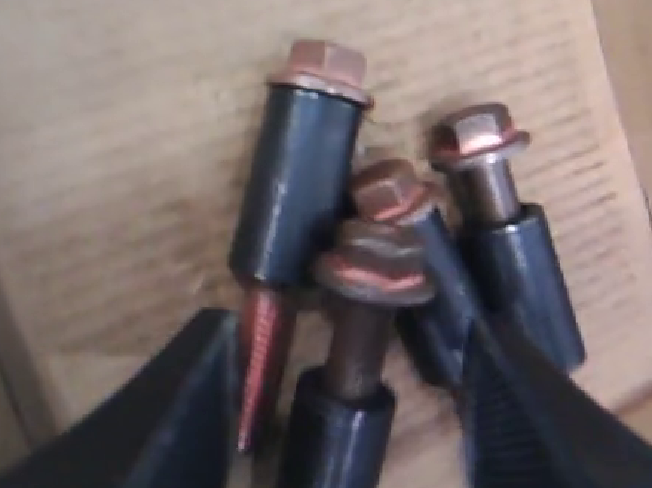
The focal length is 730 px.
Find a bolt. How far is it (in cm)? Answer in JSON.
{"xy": [473, 141], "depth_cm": 13.8}
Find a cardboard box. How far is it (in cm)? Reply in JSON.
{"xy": [83, 15], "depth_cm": 12.4}
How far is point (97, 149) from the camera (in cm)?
12.5
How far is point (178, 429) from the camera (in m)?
0.084
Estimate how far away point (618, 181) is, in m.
0.168
